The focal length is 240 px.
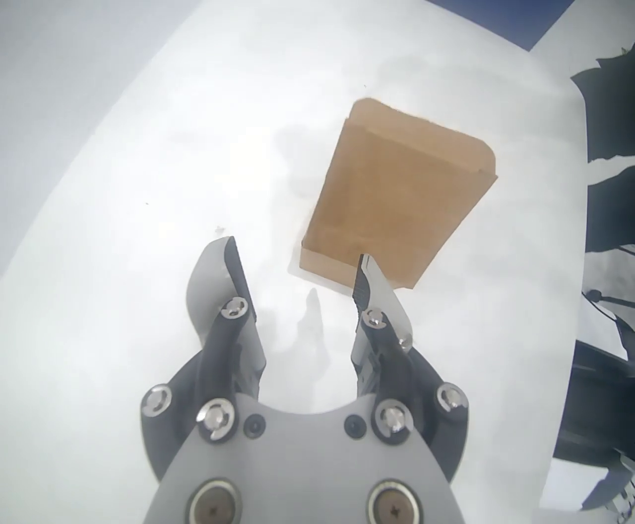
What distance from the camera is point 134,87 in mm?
265

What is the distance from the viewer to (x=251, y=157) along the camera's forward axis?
0.258 m

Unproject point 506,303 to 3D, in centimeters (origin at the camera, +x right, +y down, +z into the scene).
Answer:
(21.7, 4.6, 25.1)

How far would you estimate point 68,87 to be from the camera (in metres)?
0.263

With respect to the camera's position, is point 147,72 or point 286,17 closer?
point 147,72

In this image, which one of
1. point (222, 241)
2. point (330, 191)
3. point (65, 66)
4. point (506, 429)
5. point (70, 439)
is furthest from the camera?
point (65, 66)

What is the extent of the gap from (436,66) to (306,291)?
358mm

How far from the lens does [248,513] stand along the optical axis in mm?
45

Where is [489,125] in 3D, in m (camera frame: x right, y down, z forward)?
(0.241, -0.180, 0.299)

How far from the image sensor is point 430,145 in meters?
0.114

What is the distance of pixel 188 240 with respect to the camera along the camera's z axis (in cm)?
23.5

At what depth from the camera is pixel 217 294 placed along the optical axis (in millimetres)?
87

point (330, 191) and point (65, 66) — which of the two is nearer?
point (330, 191)

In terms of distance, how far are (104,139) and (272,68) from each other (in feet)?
0.697

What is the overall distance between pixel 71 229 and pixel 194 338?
17.1 cm

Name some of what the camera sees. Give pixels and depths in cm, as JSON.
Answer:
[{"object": "carton", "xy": [402, 197], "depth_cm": 13.0}]

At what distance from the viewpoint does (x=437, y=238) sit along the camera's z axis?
14.0cm

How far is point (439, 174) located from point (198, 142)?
0.818 ft
